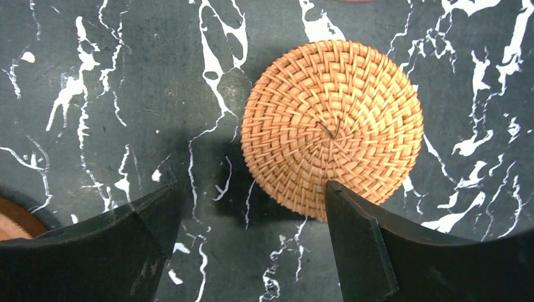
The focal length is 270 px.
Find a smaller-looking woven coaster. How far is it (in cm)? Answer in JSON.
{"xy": [332, 126], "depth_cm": 14.5}
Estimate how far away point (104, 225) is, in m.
0.08
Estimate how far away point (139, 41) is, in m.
0.14
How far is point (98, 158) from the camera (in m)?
0.15
